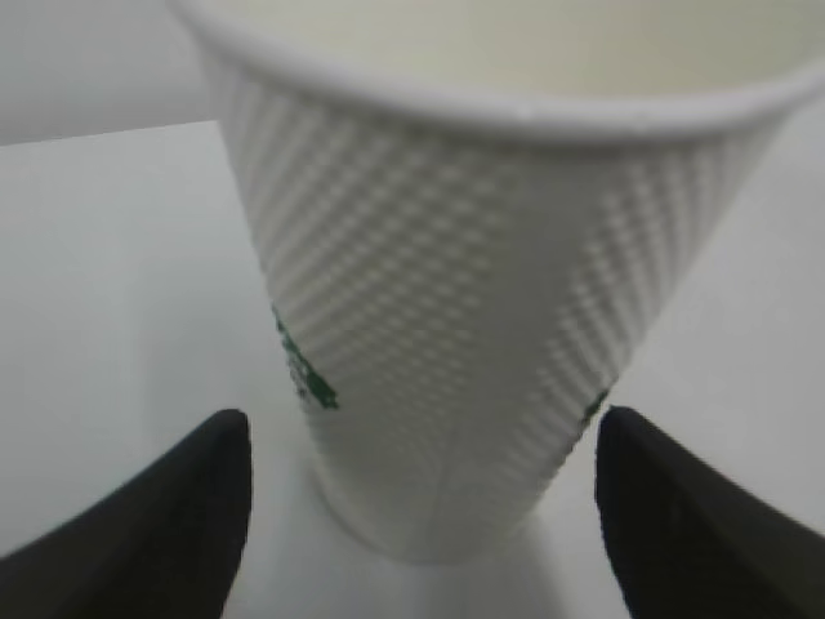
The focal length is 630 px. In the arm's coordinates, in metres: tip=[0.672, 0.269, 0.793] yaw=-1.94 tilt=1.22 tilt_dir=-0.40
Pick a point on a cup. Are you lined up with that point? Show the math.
Cup: pixel (473, 244)
Spot straight below the gripper: (412, 527)
Gap right in the picture ≈ -0.002 m
Gap up in the picture ≈ -0.020 m, ignoring height (the point only appears above the landing spot because of the viewpoint)
Picture right, in the arm's axes = (cos(yaw), sin(yaw)) = (cos(-1.94), sin(-1.94)) = (-0.361, -0.933)
Picture up, in the arm's axes = (-sin(yaw), cos(yaw)) = (0.933, -0.361)
Move = gap right × picture right + gap up × picture up = -0.002 × (-0.361, -0.933) + (-0.020) × (0.933, -0.361) = (-0.018, 0.009) m
New position = tip + move = (0.672, 0.269) + (-0.018, 0.009) = (0.654, 0.278) m
Length of the move = √((-0.018)² + 0.009²) = 0.02012 m
Lined up (within 0.02 m)? 0.02012 ≥ 0.02, so no
